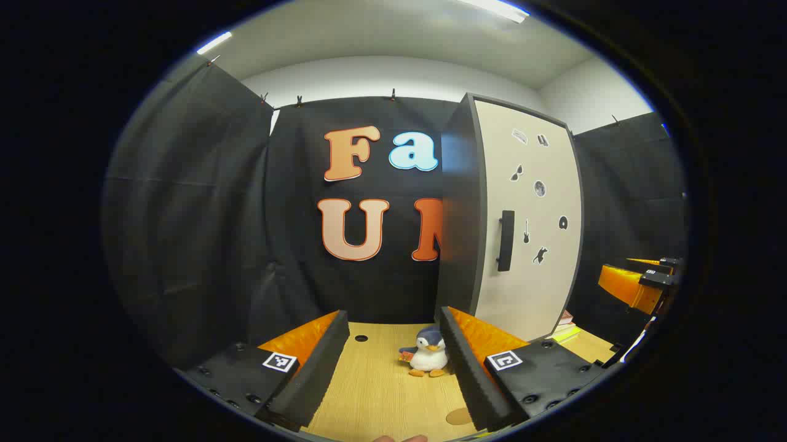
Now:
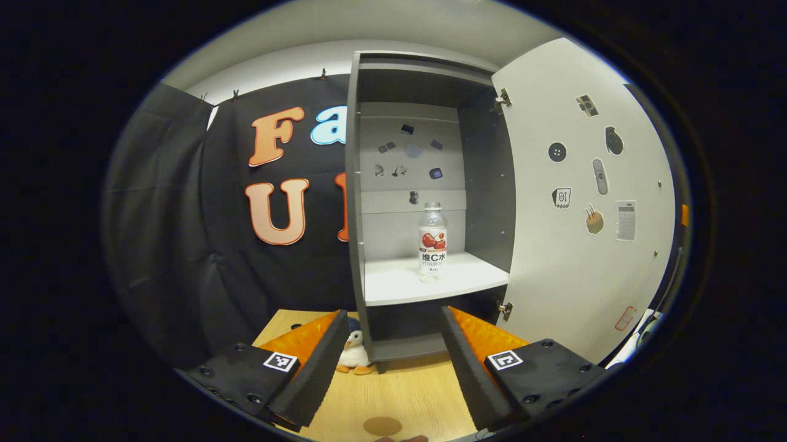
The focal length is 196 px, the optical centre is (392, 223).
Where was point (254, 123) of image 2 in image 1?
[327, 135]
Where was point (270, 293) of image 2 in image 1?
[325, 304]
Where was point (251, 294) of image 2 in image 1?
[307, 304]
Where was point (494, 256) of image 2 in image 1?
hidden
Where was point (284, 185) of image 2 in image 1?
[363, 204]
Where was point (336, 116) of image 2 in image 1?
[411, 142]
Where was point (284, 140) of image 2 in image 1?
[362, 158]
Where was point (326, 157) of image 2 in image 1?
[403, 181]
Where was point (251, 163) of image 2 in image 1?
[326, 177]
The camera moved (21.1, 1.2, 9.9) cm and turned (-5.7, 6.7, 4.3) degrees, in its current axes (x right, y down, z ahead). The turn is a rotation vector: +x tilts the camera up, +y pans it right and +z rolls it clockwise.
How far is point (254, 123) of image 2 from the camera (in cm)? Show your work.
Same point in image 1: (327, 135)
Lens distortion: too large to triangulate
Estimated depth ≈ 66.9 cm
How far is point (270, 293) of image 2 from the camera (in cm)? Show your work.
Same point in image 1: (325, 304)
Lens distortion: too large to triangulate
Estimated depth ≈ 77.0 cm
